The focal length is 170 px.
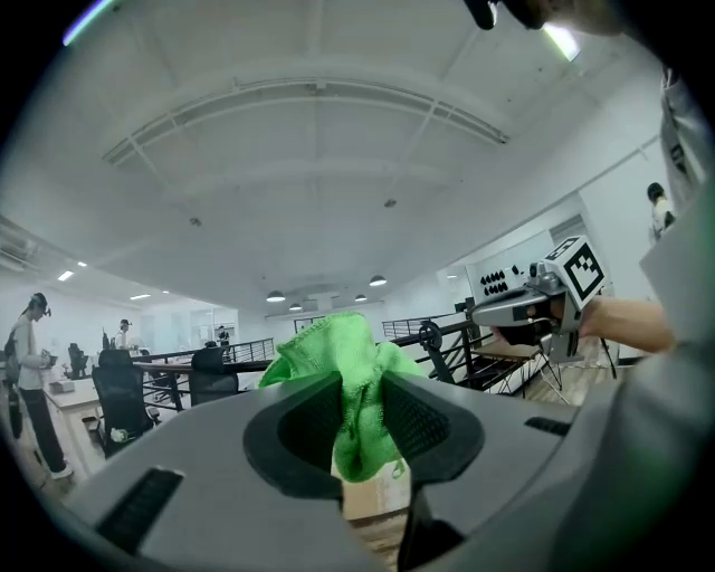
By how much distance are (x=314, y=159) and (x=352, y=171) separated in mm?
662

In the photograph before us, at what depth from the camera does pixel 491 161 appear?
2295mm

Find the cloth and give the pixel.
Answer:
(351, 380)

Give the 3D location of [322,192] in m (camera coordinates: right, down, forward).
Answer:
(-0.681, -1.727, 2.826)

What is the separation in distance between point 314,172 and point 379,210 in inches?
64.39

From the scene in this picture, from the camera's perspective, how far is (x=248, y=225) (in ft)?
10.335

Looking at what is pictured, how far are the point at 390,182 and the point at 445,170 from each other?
108.1 centimetres

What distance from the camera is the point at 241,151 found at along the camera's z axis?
1.675 meters

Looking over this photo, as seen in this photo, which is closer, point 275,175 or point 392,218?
point 275,175

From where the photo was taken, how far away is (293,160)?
2.084 meters

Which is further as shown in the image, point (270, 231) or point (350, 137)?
point (270, 231)

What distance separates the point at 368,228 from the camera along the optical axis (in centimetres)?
409.1

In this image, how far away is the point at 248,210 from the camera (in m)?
2.778

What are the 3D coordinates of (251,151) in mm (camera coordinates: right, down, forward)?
(-1499, -1890, 1737)

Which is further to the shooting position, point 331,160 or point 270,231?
point 270,231

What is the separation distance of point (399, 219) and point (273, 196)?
9.301 ft

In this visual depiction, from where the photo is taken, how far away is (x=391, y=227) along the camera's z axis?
415.2 cm

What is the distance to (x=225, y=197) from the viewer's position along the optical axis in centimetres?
230.1
